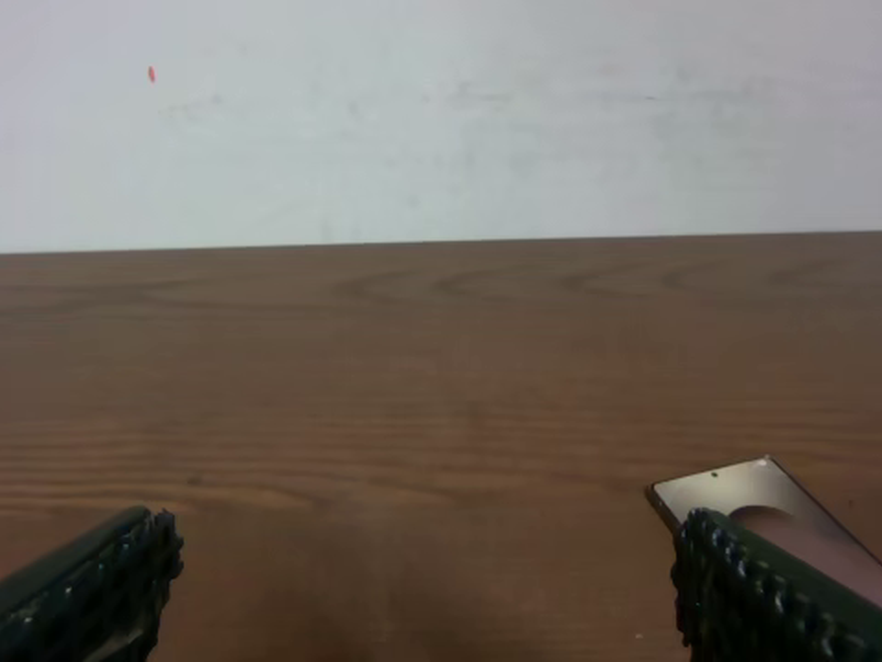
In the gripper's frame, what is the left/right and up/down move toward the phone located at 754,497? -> 17.1 cm to the right, then 14.2 cm down
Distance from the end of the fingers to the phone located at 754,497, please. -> 28.0 cm
